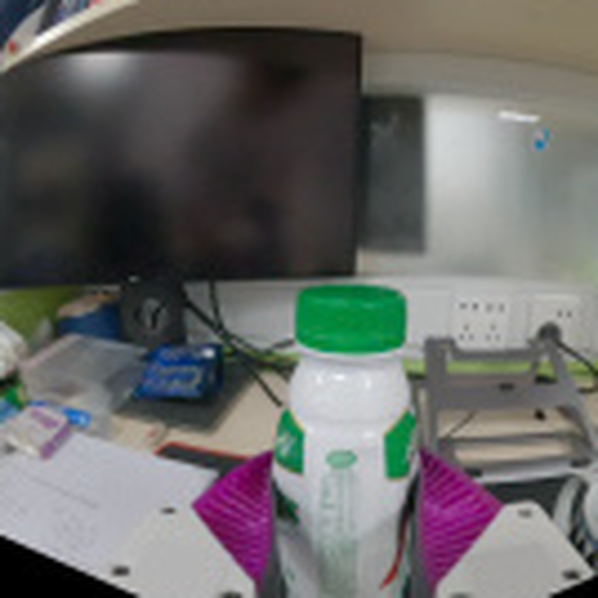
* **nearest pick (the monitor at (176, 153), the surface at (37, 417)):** surface at (37, 417)
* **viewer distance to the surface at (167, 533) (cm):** 8.3
